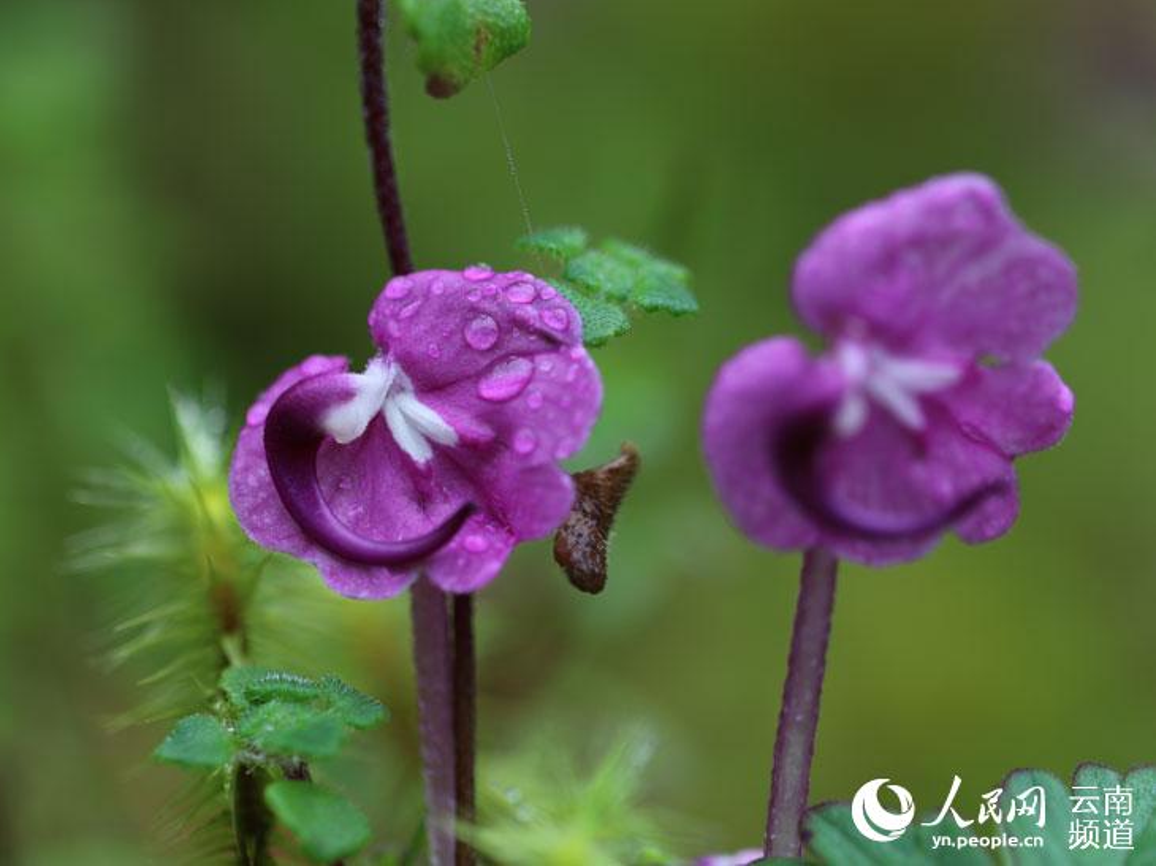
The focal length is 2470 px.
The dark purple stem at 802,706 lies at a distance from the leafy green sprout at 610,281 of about 2.7 cm.
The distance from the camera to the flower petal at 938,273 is 13.1 cm.
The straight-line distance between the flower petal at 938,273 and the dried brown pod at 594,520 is 2.5 cm.
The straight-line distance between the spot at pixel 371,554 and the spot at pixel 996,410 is 3.6 cm.
